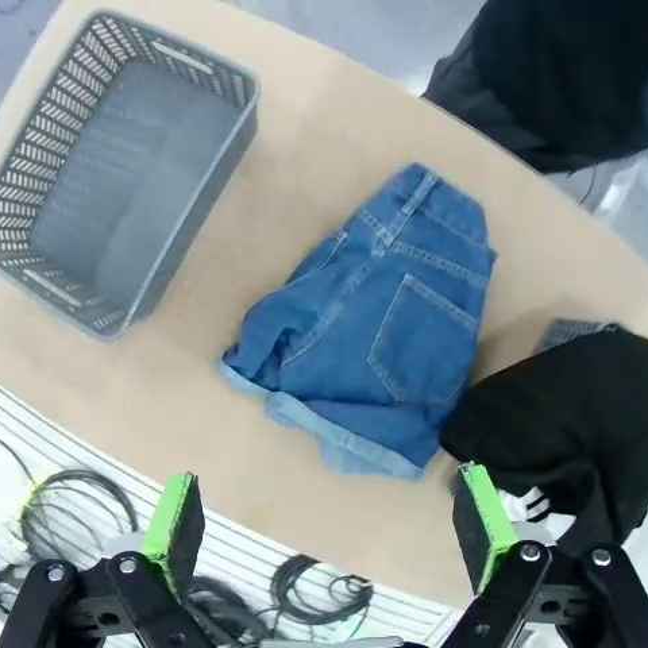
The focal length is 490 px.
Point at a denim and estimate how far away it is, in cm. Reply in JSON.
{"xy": [354, 354], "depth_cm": 55.1}
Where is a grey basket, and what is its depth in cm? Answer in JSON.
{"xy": [135, 135], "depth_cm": 54.3}
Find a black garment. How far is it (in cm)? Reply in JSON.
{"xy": [582, 421], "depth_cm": 46.5}
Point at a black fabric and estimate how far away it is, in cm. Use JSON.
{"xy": [606, 77], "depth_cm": 45.1}
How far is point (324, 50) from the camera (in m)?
0.542
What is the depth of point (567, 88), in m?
0.518
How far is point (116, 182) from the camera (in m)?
0.550
